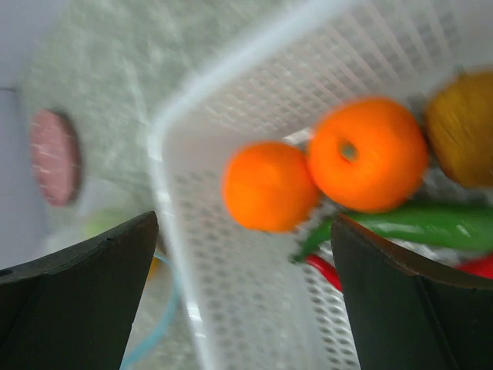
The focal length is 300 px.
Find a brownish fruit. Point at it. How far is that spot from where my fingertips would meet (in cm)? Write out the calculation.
Where the fingertips would meet: at (241, 220), depth ≈ 14.9 cm
Brownish fruit: at (459, 113), depth ≈ 15.9 cm
Ahead = object depth - fingertip depth = 15.9 - 14.9 = 1.0 cm
Right of the fingertips ≈ 11.5 cm
Down from the fingertips ≈ -5.5 cm
Total distance = √(ahead² + right² + down²) = √(1.0² + 11.5² + (-5.5)²) = 12.8 cm
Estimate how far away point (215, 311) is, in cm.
24.2
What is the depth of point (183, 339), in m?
0.43
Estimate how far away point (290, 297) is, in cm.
28.6
